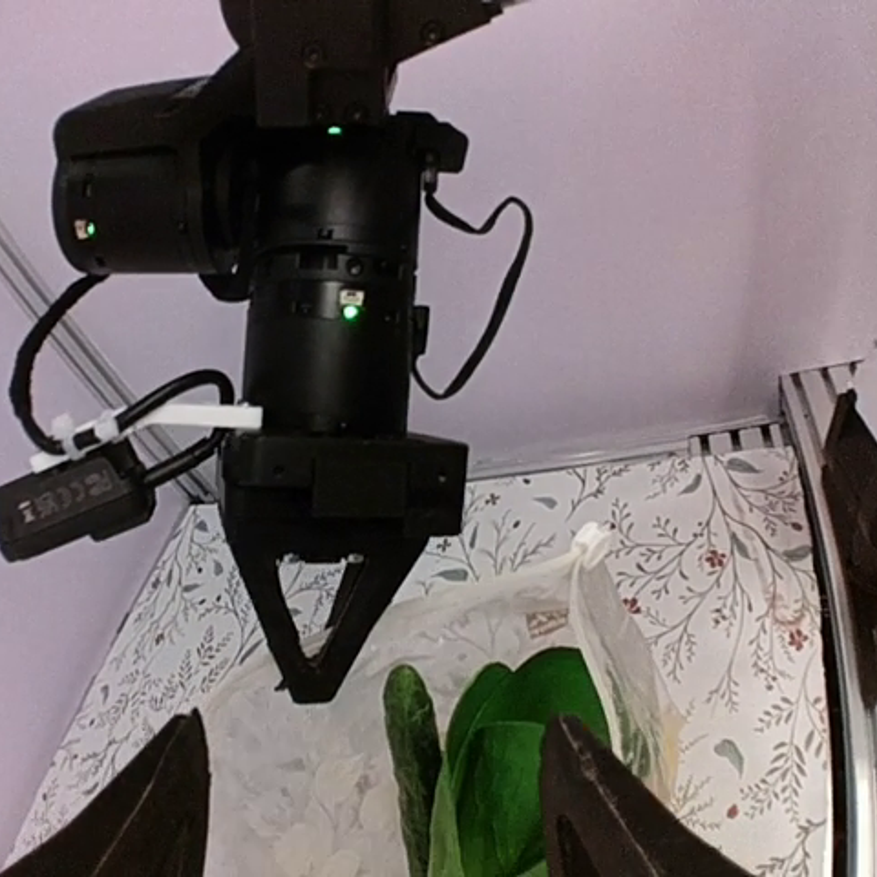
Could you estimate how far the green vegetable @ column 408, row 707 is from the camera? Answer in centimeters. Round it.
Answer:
24
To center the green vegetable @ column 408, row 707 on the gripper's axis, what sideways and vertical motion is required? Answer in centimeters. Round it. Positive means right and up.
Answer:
(1, -12)
